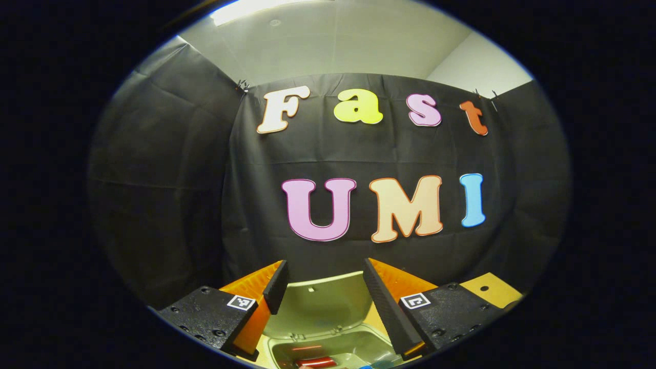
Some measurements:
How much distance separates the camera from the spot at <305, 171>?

64.4 cm

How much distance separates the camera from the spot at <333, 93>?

65.5 cm

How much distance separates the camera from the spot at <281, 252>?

63.6 cm

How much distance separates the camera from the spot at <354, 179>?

62.1 cm

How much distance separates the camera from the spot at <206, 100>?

46.0 cm

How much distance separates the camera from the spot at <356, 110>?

64.3 cm

